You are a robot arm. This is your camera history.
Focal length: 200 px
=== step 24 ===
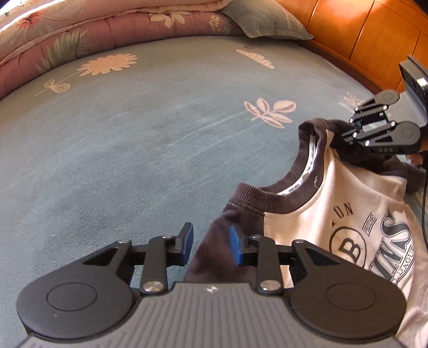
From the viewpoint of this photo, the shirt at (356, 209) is 8 in away.
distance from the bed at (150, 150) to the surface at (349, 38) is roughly 39 in
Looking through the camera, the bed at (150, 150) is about 9 in away.
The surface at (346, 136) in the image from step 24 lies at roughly 9 in from the camera.
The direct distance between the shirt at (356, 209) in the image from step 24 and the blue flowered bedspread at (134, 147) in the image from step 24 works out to 12 in.
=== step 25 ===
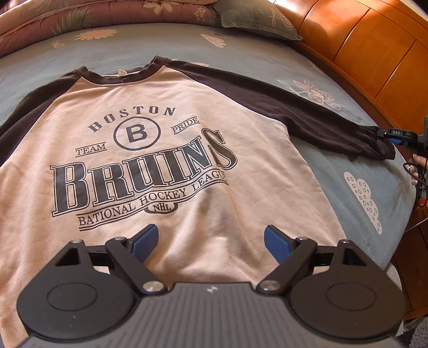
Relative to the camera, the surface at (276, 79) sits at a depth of 18 in.
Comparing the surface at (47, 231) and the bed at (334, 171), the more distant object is the bed at (334, 171).
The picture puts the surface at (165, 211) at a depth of 7 in.
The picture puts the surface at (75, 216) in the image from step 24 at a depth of 6 in.
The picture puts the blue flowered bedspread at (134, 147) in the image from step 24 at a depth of 9 in.
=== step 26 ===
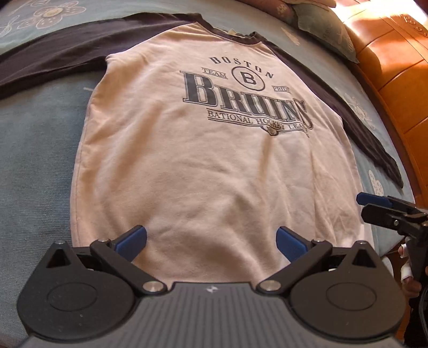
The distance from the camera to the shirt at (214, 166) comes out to 8 in.
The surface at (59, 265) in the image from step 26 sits 3 in from the camera.
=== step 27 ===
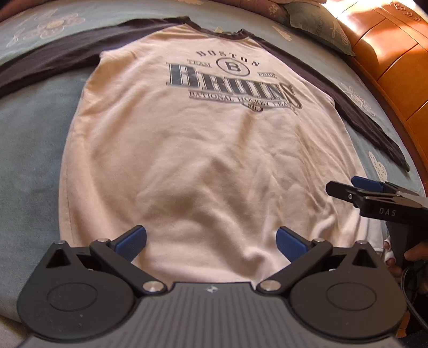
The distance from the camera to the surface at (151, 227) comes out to 6 in.
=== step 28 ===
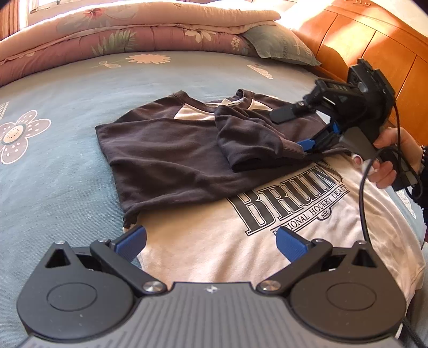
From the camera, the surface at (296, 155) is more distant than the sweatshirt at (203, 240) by 3 in.
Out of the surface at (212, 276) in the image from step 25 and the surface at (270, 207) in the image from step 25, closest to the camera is the surface at (212, 276) in the image from step 25.
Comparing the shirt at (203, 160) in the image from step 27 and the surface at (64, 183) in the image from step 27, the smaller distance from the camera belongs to the surface at (64, 183) in the image from step 27.
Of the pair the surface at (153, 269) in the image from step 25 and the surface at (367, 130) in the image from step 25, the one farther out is the surface at (367, 130) in the image from step 25.
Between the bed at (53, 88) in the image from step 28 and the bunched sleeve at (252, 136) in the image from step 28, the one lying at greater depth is the bed.
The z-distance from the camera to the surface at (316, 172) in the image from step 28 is 11 in.
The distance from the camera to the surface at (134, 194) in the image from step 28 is 7 in.
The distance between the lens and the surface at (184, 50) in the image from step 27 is 12 in.
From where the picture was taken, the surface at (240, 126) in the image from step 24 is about 11 in away.
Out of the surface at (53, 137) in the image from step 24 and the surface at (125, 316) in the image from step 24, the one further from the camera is the surface at (53, 137) in the image from step 24.
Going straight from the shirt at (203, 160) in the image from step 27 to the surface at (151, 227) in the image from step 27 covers 3 in.
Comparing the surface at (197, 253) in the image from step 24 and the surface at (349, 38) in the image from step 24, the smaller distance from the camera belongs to the surface at (197, 253) in the image from step 24.
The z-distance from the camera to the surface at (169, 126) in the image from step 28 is 11 in.
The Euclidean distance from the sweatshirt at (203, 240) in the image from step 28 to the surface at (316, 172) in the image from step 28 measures 8 in.
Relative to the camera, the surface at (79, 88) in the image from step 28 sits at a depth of 14 in.
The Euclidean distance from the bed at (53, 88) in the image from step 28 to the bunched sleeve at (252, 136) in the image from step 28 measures 20 in.
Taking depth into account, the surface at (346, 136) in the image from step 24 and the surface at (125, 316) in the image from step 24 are 12 in apart.
